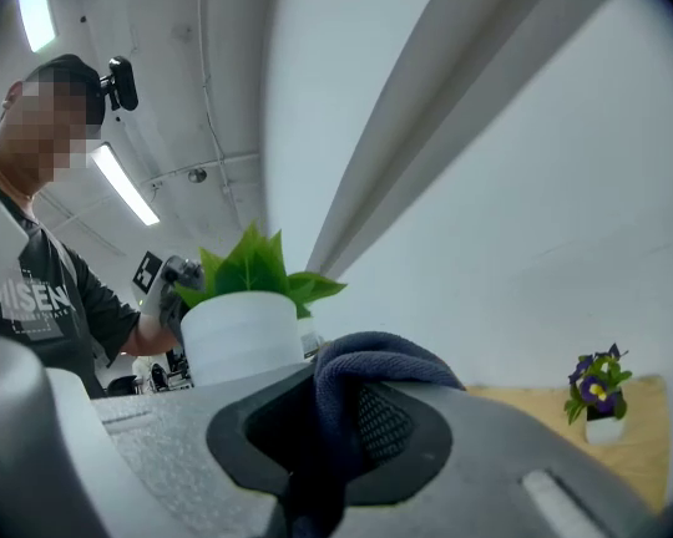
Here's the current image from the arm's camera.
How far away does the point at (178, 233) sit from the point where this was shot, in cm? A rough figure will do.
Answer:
257 centimetres
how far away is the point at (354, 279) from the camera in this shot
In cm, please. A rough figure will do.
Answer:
102 centimetres
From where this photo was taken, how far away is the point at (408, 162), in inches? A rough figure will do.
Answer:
20 inches
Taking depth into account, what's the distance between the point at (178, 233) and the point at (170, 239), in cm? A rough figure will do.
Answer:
25 centimetres
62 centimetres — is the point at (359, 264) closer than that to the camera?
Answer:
No
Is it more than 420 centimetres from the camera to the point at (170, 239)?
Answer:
No
